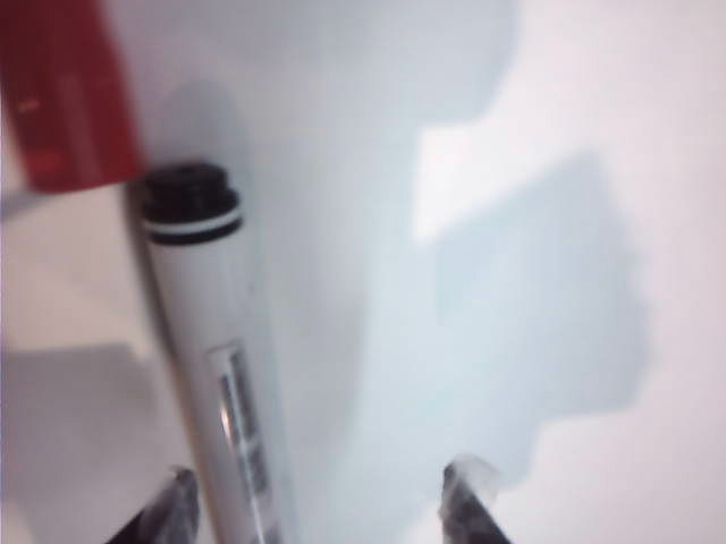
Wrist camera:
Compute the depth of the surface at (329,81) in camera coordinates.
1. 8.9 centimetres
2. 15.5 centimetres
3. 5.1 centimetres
1. 8.9 centimetres
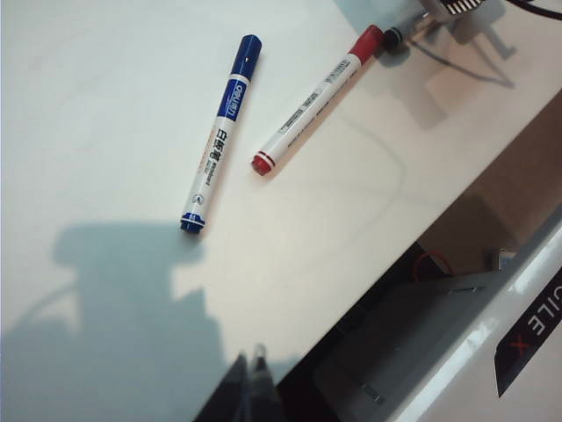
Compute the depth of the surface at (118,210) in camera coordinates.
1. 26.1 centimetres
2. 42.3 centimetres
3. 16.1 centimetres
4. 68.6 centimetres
1. 26.1 centimetres
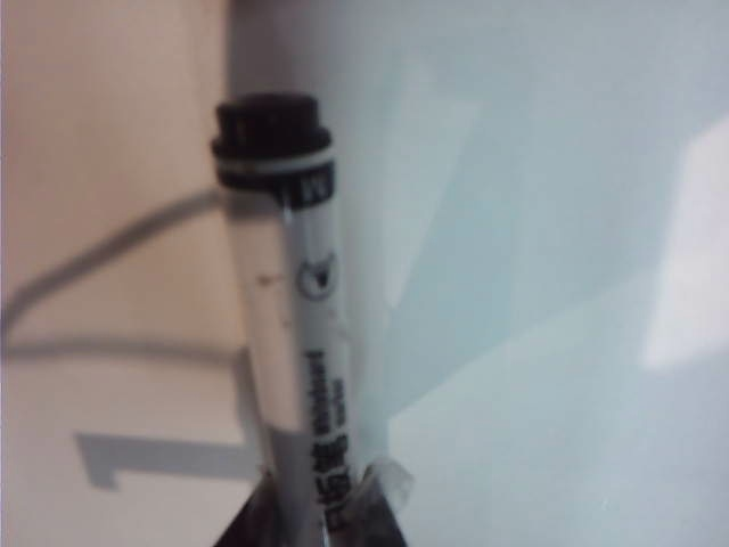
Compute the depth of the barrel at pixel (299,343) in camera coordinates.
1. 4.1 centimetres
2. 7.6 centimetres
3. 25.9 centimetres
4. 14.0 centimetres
2. 7.6 centimetres
